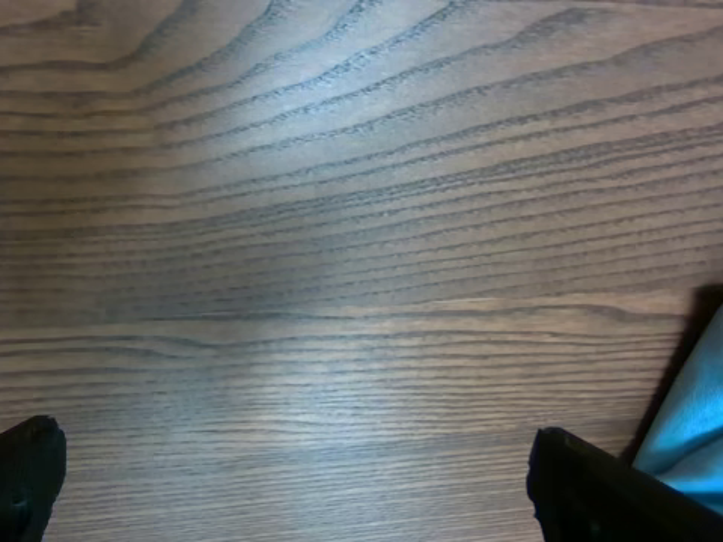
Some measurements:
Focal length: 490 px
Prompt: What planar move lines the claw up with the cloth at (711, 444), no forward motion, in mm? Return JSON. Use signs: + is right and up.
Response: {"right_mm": 214, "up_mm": -119}

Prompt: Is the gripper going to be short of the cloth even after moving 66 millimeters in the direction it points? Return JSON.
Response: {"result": true}

